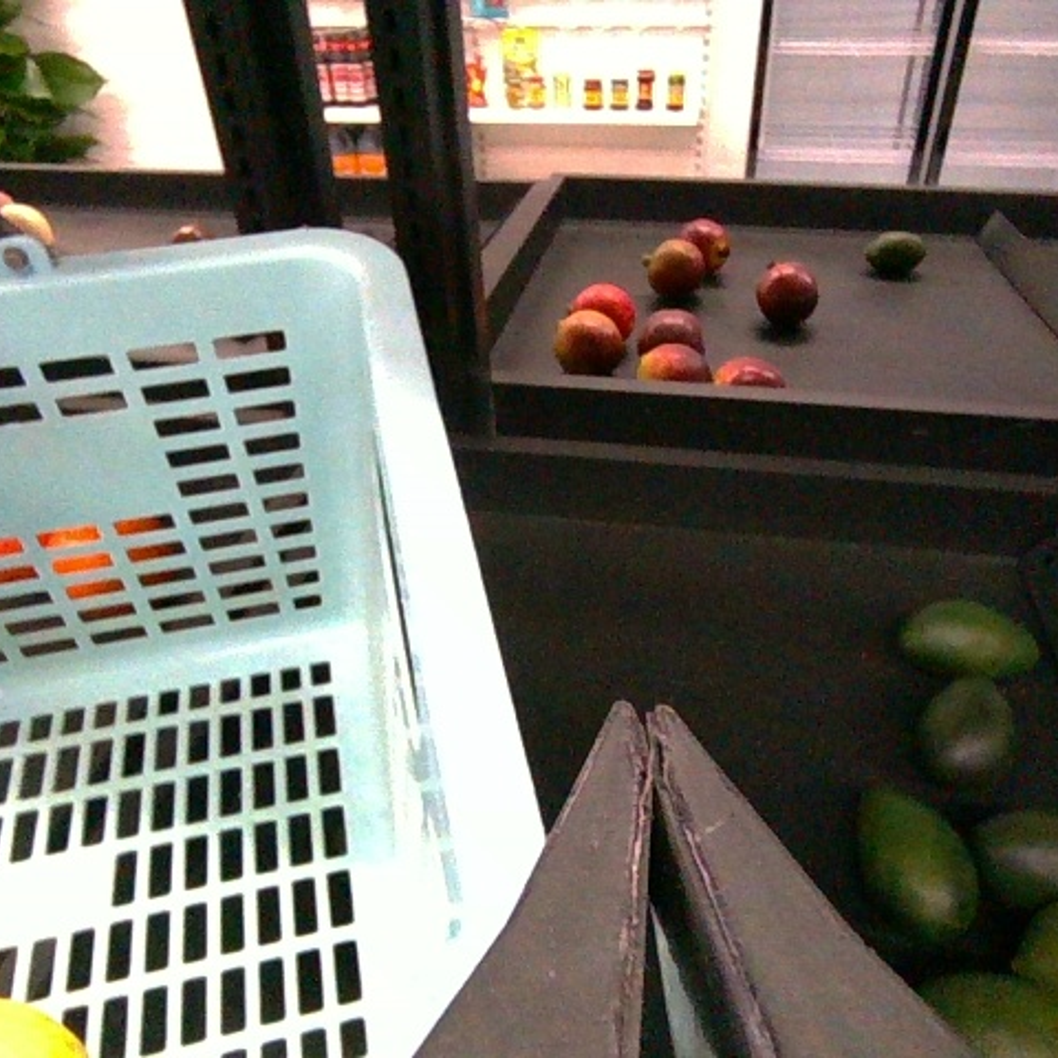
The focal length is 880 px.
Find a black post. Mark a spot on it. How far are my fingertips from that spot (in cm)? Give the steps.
Where the fingertips would meet: pixel (637, 736), depth: about 10.0 cm
Black post: pixel (252, 42), depth: about 68.7 cm
Ahead = object depth - fingertip depth = 68.7 - 10.0 = 58.7 cm
Right of the fingertips: about -25.7 cm
Down from the fingertips: about -41.5 cm
Distance = sqrt(ahead^2 + right^2 + down^2) = sqrt(58.7^2 + (-25.7)^2 + (-41.5)^2) = 76.3 cm
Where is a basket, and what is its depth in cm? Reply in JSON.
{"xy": [199, 794], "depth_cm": 37.3}
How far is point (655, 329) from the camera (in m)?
0.973
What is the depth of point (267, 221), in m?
0.753
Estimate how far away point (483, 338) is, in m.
0.818
